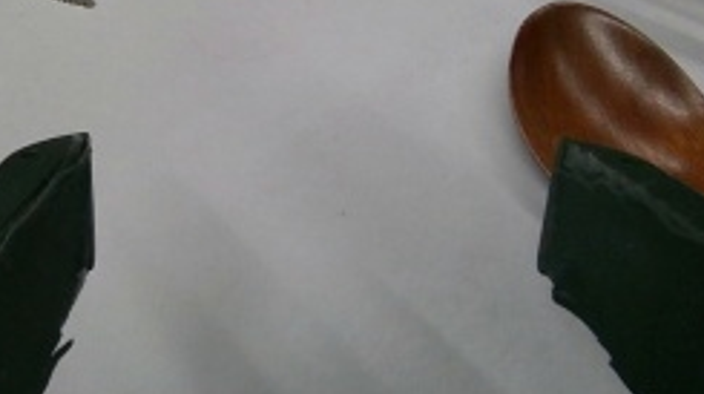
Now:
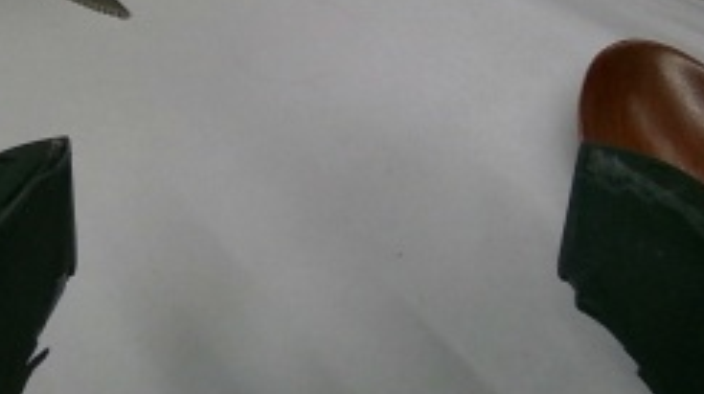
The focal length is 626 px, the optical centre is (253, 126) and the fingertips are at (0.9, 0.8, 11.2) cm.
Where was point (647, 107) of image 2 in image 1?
[574, 66]
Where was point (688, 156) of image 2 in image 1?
[613, 110]
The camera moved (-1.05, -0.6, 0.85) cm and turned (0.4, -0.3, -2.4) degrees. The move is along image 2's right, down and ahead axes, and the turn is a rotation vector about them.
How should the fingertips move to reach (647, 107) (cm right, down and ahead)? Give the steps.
Same point in image 1: (574, 66)
Lens distortion: small
With the camera's turn undone = (574, 66) rotated by (-0.4, 0.3, 2.4) degrees = (580, 84)
Shift in x = 580 − 647 = -67 px
Pixels from centre = 580 − 253 = 327 px
Depth = (focal length × move right − pixels from centre × move ahead) ÷ shift = (626 × (-1.05) − 327 × 0.85) ÷ (-67) = (-657.3 − 277.95) ÷ (-67) = -935.25 ÷ (-67) = 14.0 cm
Right of the camera = (x − centre x) × depth ÷ focal length = (647 − 253) × 14.0 ÷ 626 = 8.8 cm
Down from the camera = (y − centre y) × depth ÷ focal length = (107 − 126) × 14.0 ÷ 626 = -0.4 cm
Offset = (right, down, depth) − fingertips = (8.8, -0.4, 14.0) − (0.9, 0.8, 11.2) = (7.9, -1.2, 2.8) cm
Between the fingers? no
